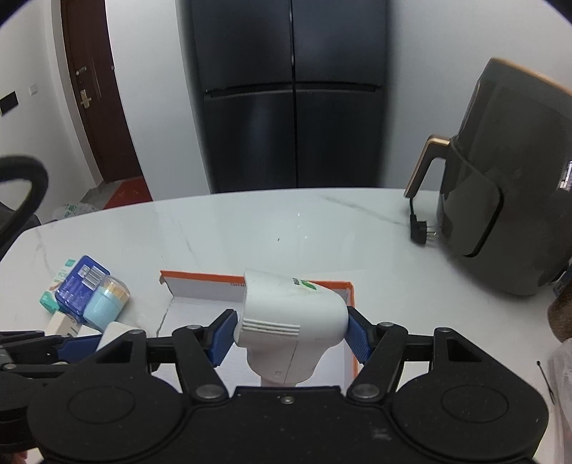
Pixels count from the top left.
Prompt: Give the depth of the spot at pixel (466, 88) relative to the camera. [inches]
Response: 21.2

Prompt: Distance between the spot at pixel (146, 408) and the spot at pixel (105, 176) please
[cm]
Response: 281.2

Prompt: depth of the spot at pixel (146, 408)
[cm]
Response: 4.6

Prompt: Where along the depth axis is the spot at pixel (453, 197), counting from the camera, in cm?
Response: 31.9

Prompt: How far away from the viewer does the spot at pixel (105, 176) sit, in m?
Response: 2.104

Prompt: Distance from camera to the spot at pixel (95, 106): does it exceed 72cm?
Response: yes

